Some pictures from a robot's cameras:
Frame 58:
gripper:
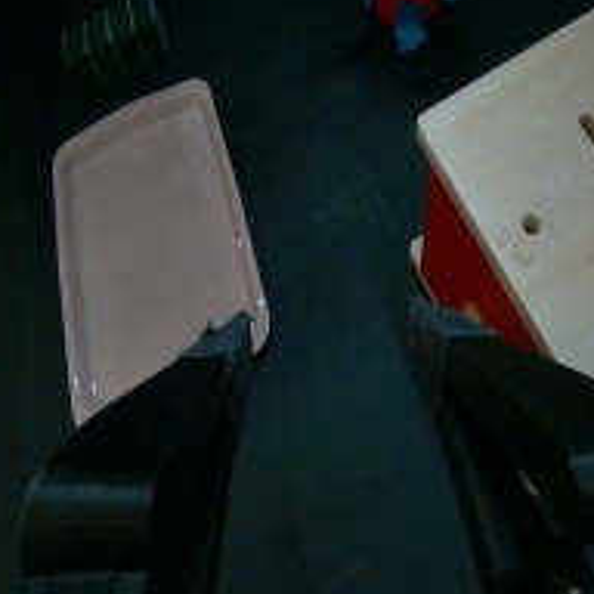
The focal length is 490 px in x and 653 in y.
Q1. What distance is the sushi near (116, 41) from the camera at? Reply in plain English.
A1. About 44.2 cm.

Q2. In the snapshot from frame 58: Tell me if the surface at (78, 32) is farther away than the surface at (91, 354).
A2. Yep.

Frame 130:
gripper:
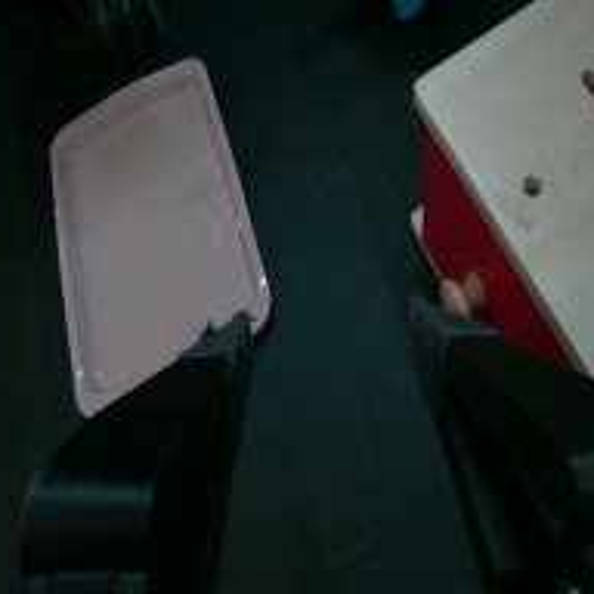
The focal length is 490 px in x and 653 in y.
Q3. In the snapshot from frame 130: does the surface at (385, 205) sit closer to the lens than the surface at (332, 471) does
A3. Nope.

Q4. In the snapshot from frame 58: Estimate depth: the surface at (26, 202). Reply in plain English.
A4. 44.0 cm, roughly.

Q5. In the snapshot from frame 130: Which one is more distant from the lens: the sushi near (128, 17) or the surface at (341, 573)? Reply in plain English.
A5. The sushi near (128, 17) is more distant.

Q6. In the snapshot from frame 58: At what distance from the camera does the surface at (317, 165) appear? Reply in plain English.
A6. I'd say 40.7 cm.

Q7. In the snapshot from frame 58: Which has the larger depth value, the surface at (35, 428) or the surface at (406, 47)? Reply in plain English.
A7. My answer is the surface at (406, 47).

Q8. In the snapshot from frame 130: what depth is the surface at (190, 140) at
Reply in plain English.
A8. The camera is 42.3 cm from the surface at (190, 140).

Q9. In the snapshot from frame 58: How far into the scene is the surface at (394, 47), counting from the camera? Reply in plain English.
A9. The camera is 44.4 cm from the surface at (394, 47).

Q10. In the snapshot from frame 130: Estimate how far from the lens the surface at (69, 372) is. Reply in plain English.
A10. Depth: 36.8 cm.

